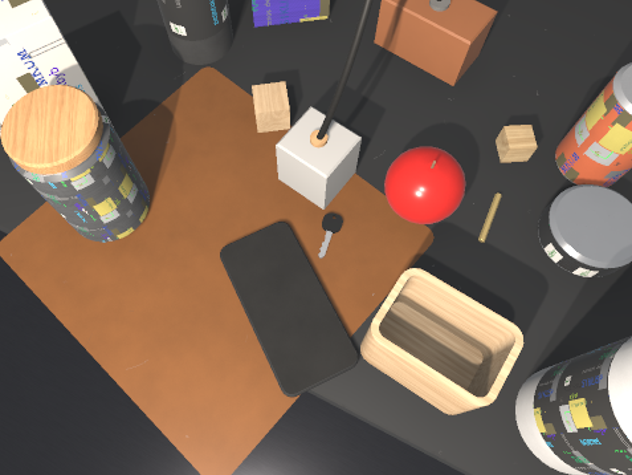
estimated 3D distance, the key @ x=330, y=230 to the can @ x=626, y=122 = 27.1 cm.
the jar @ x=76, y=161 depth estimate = 40.6 cm.
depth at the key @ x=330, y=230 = 54.4 cm.
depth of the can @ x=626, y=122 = 47.6 cm.
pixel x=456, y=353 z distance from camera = 50.2 cm.
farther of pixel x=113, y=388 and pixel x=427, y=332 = Pixel x=113, y=388.
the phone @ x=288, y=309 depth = 50.7 cm.
